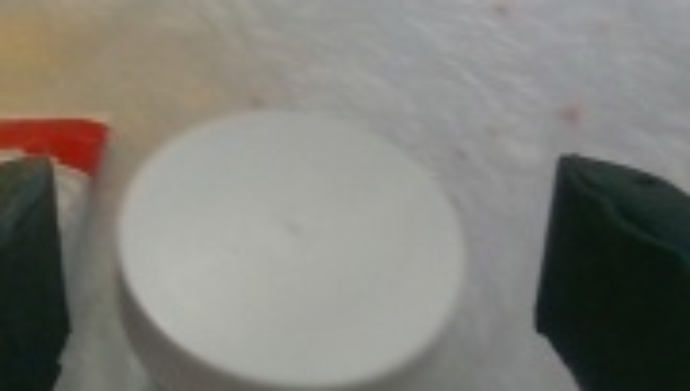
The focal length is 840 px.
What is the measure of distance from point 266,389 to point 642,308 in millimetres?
40

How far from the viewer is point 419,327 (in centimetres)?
9.0

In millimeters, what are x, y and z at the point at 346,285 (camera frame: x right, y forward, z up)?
(0, 92, -10)

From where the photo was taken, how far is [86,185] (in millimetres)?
153

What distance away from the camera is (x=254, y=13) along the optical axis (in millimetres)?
207

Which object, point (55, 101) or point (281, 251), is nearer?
point (281, 251)

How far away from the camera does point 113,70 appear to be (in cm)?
18.5

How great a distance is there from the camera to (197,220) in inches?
3.69

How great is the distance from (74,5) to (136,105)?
0.036 metres

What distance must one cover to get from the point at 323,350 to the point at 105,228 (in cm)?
8.2

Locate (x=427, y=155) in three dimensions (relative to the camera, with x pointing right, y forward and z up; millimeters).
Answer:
(17, 186, 8)

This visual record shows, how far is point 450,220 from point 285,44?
11.1 cm

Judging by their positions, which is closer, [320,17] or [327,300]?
[327,300]

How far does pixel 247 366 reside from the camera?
0.273 ft

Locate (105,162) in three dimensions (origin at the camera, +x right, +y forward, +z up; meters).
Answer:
(-0.049, 0.166, 0.007)

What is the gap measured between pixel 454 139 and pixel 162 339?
117mm

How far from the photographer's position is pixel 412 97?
0.197 meters

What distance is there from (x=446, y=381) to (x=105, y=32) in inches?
4.38

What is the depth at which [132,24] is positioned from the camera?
19.6 cm

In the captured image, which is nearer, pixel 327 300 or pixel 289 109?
pixel 327 300

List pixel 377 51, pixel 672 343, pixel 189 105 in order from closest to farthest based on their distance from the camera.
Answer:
pixel 672 343
pixel 189 105
pixel 377 51

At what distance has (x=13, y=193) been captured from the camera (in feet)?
0.298

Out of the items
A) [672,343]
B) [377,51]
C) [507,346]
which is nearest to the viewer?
[672,343]
